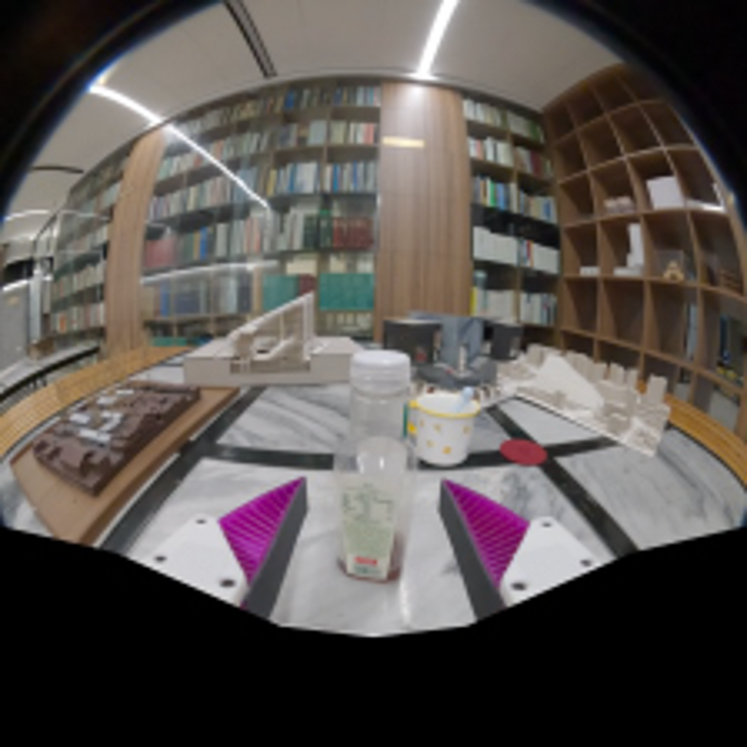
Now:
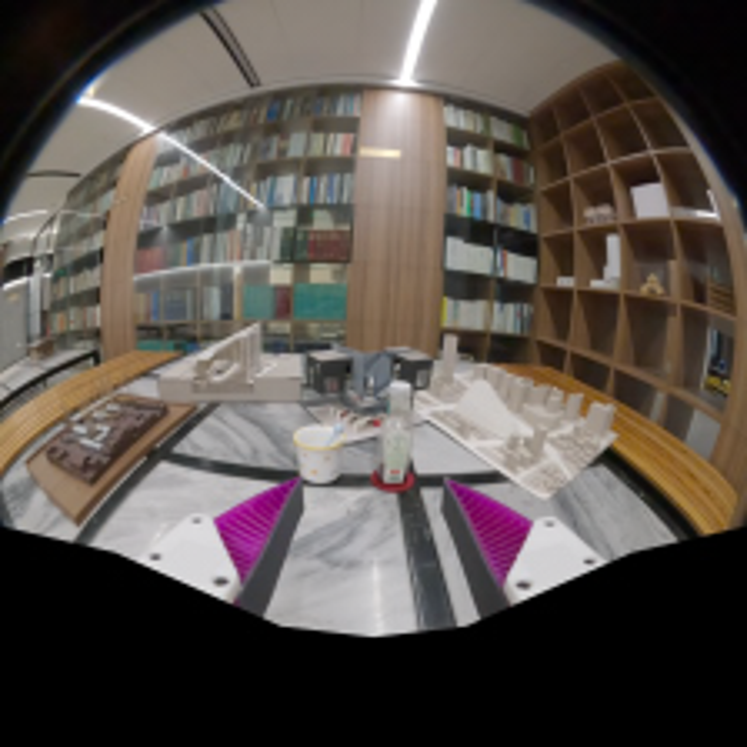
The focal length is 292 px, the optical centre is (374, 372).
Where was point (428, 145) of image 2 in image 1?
[450, 136]
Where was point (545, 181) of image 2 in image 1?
[562, 175]
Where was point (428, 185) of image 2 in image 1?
[453, 174]
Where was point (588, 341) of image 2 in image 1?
[614, 329]
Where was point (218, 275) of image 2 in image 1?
[235, 265]
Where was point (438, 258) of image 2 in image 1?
[466, 247]
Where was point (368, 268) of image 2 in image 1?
[396, 257]
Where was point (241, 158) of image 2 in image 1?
[258, 146]
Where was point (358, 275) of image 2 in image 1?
[386, 263]
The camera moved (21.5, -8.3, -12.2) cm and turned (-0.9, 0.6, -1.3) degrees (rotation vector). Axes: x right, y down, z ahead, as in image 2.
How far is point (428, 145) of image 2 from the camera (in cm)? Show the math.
Same point in image 1: (450, 136)
Lens distortion: too large to triangulate
Estimated depth ≈ 192.0 cm
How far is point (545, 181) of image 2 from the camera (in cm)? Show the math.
Same point in image 1: (562, 175)
Lens distortion: too large to triangulate
Estimated depth ≈ 193.7 cm
